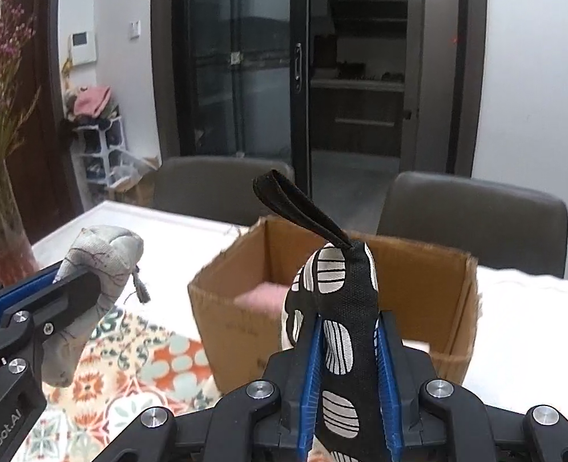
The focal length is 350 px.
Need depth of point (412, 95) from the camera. 1.39 metres
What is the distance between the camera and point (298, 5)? 1.27 metres
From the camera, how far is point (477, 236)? 0.57 metres
